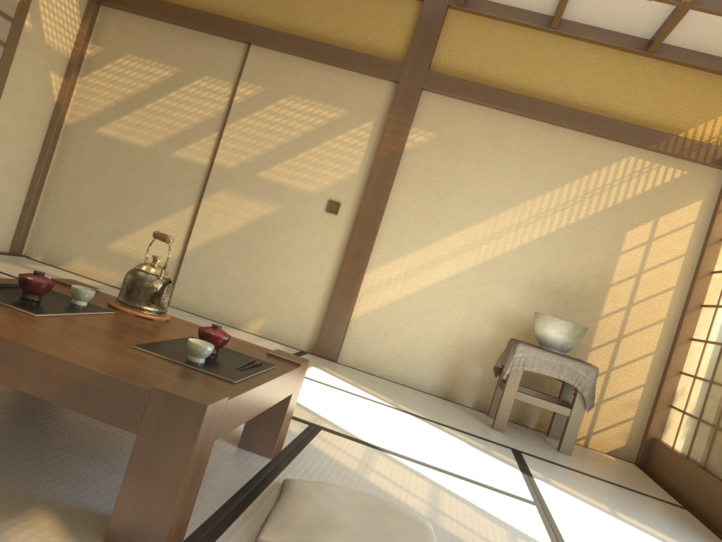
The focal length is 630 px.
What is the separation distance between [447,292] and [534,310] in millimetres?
664

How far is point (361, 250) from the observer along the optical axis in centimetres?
482

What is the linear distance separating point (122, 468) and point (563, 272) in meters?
3.71

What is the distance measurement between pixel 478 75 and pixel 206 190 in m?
2.35

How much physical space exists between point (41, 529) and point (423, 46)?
14.3 feet

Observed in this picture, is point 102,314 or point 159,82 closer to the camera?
point 102,314

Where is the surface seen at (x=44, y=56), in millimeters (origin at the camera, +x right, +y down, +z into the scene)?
(-2503, -1695, 4937)

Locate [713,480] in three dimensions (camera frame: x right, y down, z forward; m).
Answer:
(1.95, 1.16, 3.46)

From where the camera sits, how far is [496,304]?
4.74 m

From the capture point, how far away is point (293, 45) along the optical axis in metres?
4.97

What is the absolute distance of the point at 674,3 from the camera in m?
3.90

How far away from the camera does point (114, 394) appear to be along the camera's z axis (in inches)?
52.9

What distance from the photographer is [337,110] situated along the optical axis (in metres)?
4.98

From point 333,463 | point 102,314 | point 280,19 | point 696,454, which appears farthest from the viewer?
point 280,19

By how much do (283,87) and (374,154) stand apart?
0.93 m

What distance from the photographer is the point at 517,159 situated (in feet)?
15.6

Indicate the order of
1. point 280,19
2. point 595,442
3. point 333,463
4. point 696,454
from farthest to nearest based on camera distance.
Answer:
1. point 280,19
2. point 595,442
3. point 696,454
4. point 333,463

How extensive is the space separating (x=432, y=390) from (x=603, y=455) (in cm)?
128

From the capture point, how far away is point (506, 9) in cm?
476

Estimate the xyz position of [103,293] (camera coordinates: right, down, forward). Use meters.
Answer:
(-0.99, 0.09, 2.40)

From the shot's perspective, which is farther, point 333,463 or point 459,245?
point 459,245

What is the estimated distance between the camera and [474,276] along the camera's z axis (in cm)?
477
